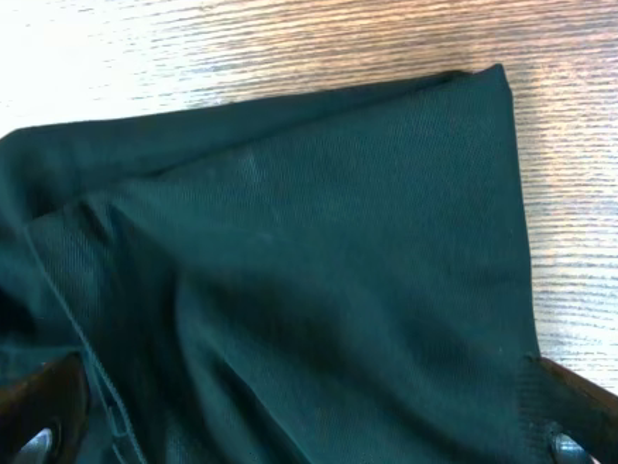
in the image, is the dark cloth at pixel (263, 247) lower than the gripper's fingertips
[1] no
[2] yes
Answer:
1
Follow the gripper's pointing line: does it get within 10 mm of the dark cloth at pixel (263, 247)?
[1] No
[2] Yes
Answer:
1
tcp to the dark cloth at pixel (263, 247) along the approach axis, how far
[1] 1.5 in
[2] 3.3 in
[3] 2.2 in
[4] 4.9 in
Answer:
2
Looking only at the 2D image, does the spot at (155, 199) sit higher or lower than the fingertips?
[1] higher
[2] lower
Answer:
1
